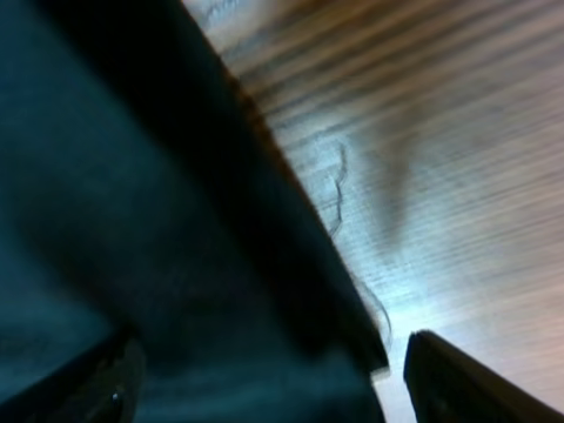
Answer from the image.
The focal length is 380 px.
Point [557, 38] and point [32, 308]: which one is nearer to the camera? Point [557, 38] is in front.
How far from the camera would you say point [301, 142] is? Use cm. That's 8.6 cm.
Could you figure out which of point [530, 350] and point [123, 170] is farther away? Point [530, 350] is further away.
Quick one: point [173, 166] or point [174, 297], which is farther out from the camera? Farther: point [174, 297]
